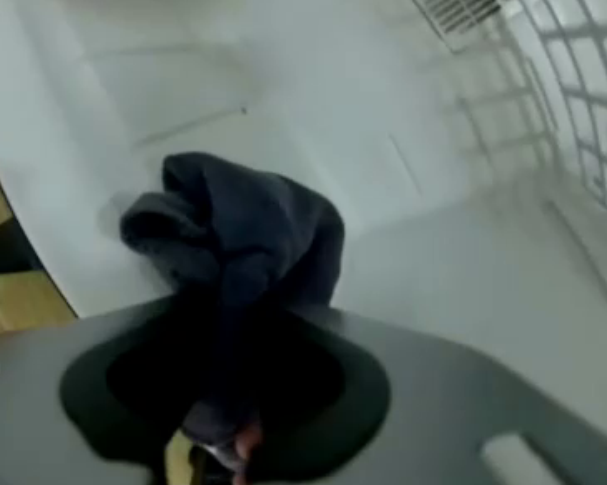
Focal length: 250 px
- How far back from the lens is the cloth @ x=251, y=233? (in centimeters) A rough figure will do. Number only.
= 11
- How much distance lies between the spot at x=203, y=19 and the cloth @ x=251, y=233, point to point? (in centimeters) A rough figure will do. Number only.
= 22
- Give me the depth of the spot at x=406, y=125. (in centimeters) A rough figure will do. Number only.
= 18
